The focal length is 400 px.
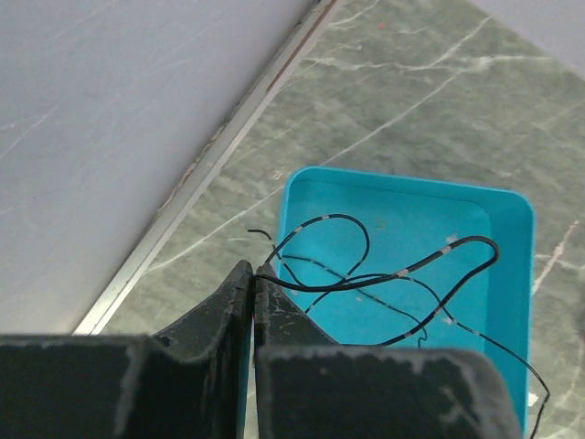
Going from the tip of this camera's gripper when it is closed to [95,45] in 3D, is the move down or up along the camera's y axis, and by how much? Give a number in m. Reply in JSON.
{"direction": "up", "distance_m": 0.085}

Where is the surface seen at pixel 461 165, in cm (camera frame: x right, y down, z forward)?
(14.7, -4.7, 35.2)

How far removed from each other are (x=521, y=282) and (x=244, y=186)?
0.224m

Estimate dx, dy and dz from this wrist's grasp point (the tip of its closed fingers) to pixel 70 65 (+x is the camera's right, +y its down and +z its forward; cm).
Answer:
(-6.8, -7.5, -0.8)

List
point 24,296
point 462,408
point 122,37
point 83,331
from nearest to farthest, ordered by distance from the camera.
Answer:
point 462,408, point 122,37, point 24,296, point 83,331

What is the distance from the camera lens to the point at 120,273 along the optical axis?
1.036 ft

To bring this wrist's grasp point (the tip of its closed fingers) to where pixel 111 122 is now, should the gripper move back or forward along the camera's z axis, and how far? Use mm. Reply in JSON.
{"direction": "forward", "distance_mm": 39}

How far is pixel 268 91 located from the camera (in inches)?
13.70

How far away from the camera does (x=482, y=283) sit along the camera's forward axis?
33.9 cm

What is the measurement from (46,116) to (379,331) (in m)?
0.278

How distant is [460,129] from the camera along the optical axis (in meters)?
0.356

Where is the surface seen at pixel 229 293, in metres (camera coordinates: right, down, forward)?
(-0.017, 0.020, 0.106)

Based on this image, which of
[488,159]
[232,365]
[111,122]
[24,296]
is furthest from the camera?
[488,159]

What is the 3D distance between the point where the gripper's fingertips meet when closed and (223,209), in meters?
0.188

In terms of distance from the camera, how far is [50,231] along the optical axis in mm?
197

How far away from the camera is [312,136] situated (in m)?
0.343

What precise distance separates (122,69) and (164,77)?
0.039m

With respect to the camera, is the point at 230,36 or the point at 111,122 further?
the point at 230,36

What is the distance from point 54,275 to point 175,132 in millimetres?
118

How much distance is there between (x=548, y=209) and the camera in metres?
0.354

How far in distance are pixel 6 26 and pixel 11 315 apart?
0.546 feet

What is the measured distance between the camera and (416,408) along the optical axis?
3.1 centimetres

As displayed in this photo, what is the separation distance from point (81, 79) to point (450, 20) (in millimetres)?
339

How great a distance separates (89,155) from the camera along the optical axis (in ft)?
0.614

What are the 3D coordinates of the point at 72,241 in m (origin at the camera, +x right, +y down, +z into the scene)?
(-0.129, 0.013, 0.224)

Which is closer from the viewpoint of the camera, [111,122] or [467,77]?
[111,122]

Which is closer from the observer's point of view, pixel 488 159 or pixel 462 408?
pixel 462 408
